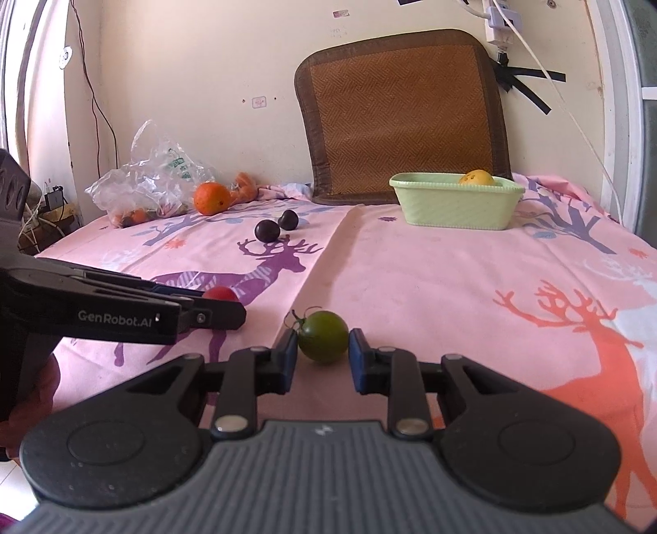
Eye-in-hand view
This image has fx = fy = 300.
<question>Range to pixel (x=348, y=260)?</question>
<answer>About 27.6 centimetres.</answer>
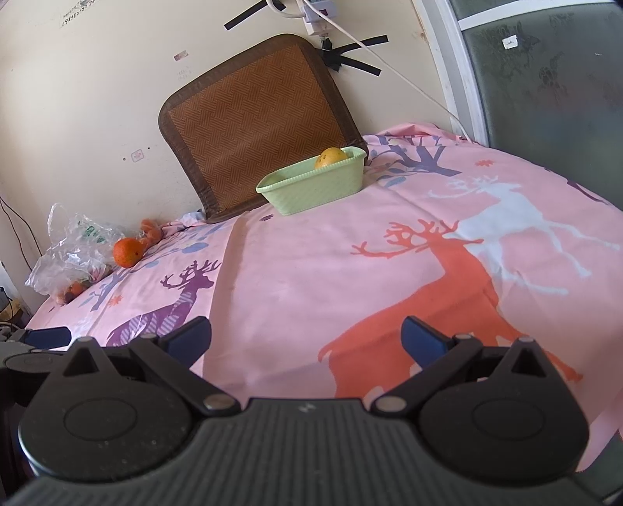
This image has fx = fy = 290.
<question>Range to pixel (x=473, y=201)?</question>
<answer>About 27.3 centimetres.</answer>
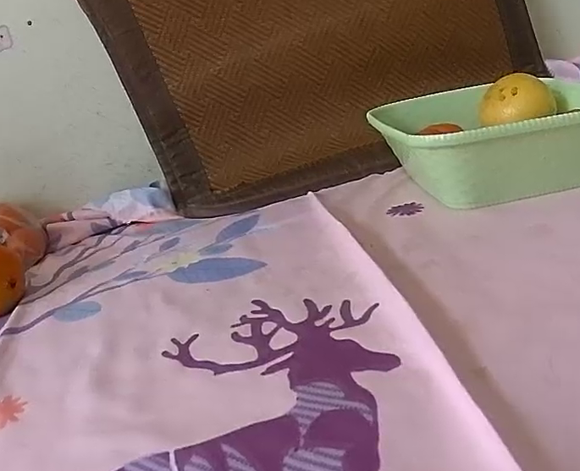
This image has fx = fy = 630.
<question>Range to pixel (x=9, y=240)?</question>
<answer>About 55.8 centimetres.</answer>
